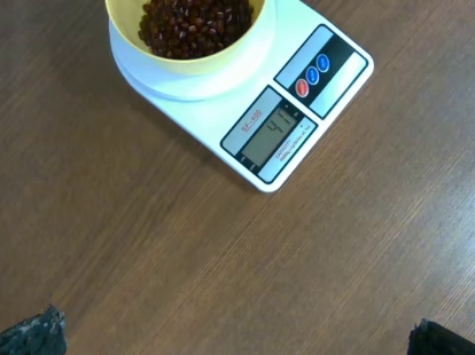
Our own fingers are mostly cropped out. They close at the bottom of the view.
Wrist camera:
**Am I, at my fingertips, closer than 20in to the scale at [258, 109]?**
Yep

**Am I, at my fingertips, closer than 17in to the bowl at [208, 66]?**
Yep

